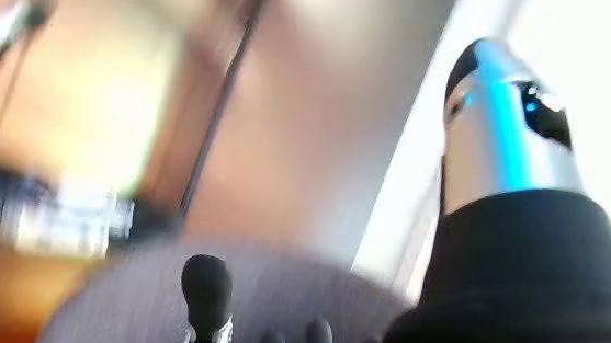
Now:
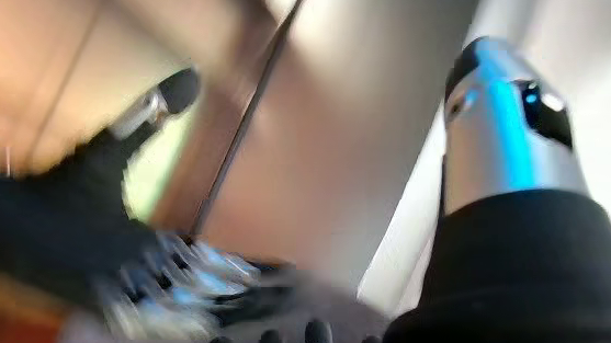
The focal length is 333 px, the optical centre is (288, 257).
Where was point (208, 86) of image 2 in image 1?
[187, 44]
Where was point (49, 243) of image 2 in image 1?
out of view
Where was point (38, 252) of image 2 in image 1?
out of view
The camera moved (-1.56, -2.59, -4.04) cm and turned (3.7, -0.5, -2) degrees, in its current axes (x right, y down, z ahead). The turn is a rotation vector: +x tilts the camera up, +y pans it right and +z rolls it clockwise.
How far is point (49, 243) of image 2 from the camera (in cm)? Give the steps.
Same point in image 1: out of view, so can't triangulate
Depth by eye ≈ 14.9 cm
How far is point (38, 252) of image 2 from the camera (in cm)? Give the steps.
Same point in image 1: out of view, so can't triangulate
Depth by eye ≈ 14.8 cm
